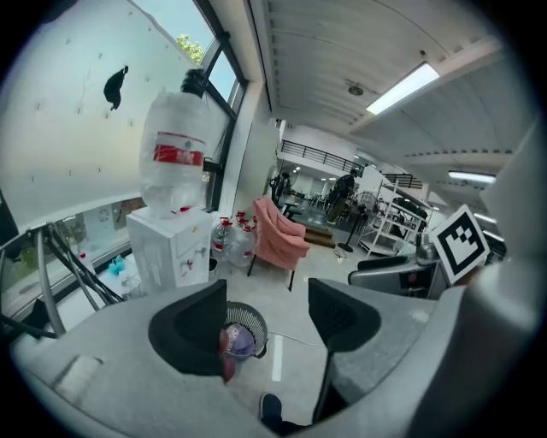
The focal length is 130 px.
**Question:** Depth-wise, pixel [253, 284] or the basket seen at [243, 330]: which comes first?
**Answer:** The basket seen at [243, 330].

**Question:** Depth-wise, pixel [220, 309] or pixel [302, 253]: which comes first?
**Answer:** Pixel [220, 309].

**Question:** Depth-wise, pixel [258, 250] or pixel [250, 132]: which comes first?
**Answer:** Pixel [258, 250].

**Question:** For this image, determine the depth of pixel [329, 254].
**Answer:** 2.39 metres.

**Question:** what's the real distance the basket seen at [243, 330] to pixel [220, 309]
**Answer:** 1.00 metres.

